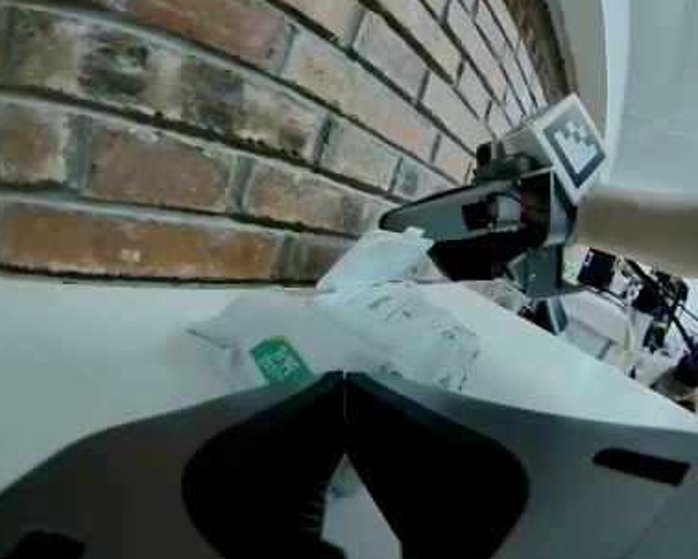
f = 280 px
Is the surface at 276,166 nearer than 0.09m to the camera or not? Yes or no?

no

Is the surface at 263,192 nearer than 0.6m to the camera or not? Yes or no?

yes

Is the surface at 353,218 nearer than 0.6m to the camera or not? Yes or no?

yes

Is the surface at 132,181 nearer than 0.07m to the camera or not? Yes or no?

no

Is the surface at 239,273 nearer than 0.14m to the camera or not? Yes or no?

no

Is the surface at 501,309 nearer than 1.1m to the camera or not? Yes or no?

yes

